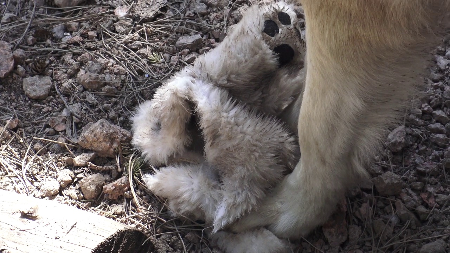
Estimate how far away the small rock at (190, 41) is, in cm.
264.3
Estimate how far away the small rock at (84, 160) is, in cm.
222.9
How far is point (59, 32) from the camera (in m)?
2.795
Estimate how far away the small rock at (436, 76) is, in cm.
227.3
